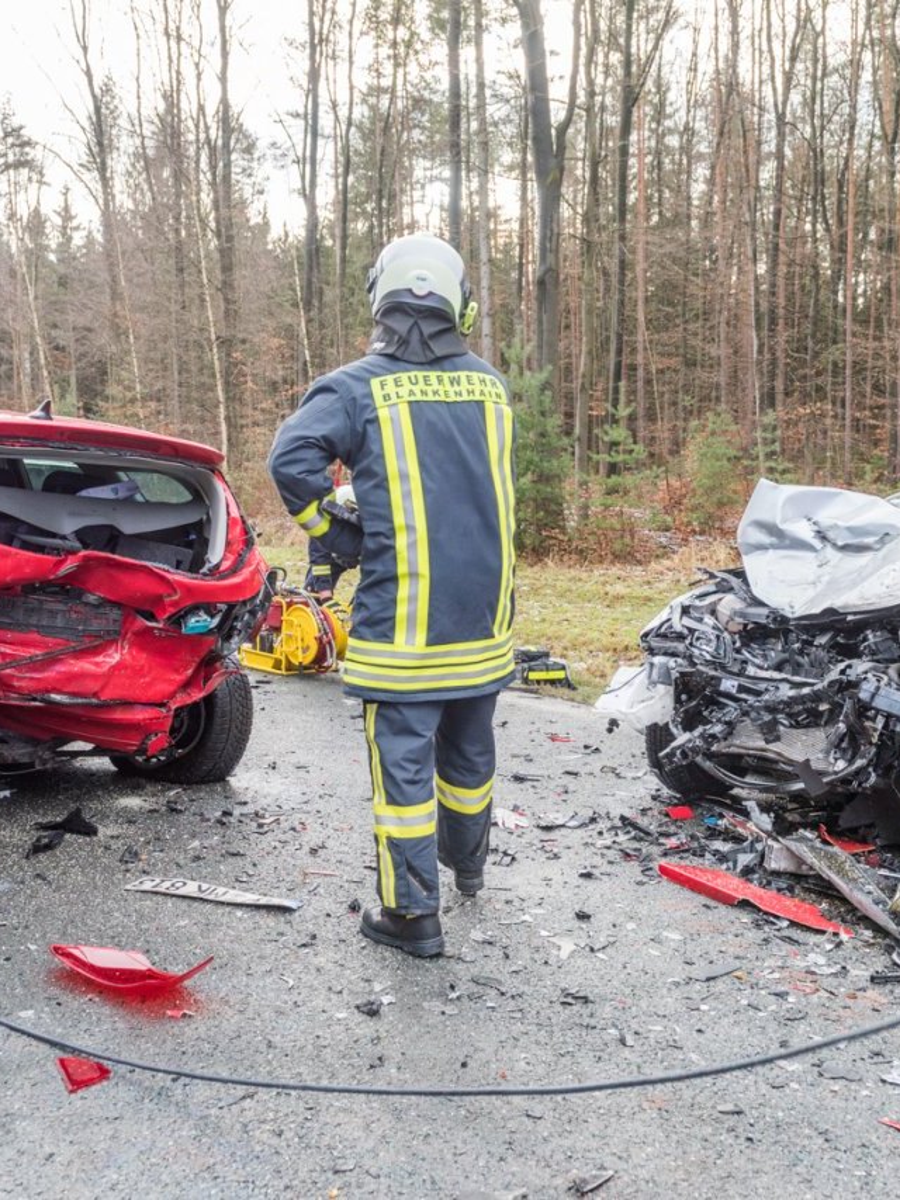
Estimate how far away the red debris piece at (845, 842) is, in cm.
465.2
